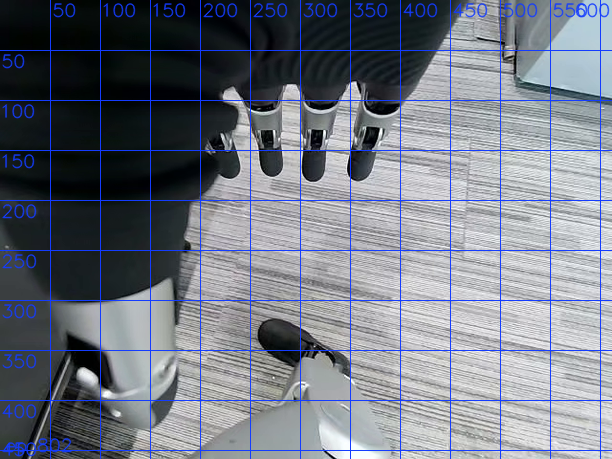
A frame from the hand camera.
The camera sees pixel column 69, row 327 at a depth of 7.7 cm.
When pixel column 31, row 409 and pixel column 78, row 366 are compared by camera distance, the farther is pixel column 31, row 409.
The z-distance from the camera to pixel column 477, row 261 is 61.3 cm.
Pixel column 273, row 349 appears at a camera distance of 57.1 cm.
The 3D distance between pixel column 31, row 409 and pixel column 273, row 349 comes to 34.9 cm.
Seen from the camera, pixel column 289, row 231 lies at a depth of 65.9 cm.
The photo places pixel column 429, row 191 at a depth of 66.5 cm.
